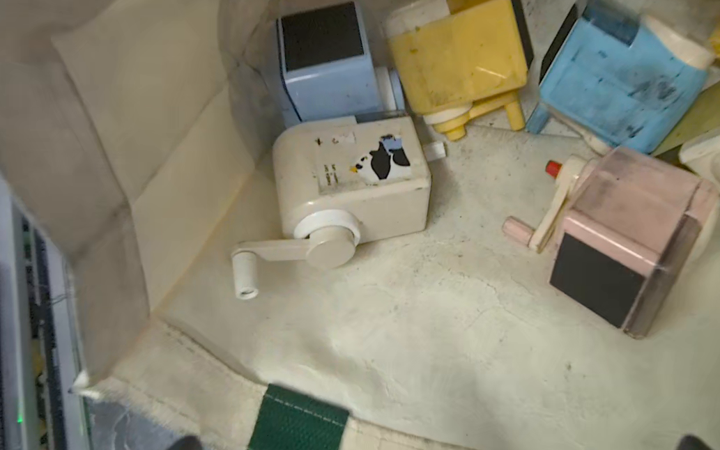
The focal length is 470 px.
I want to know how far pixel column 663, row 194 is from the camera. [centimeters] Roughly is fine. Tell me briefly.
Somewhere near 21cm.
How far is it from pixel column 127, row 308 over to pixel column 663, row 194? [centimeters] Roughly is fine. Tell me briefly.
That's roughly 24cm.
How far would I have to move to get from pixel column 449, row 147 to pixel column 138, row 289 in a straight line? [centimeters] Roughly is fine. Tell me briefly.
I get 20cm.
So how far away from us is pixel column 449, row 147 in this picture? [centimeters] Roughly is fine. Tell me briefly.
Looks like 31cm.
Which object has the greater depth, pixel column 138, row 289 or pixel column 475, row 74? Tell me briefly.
It would be pixel column 475, row 74.
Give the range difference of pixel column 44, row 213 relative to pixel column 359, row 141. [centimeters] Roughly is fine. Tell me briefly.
Just about -11cm.
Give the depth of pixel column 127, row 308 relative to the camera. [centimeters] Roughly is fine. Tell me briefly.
It's about 19cm away.
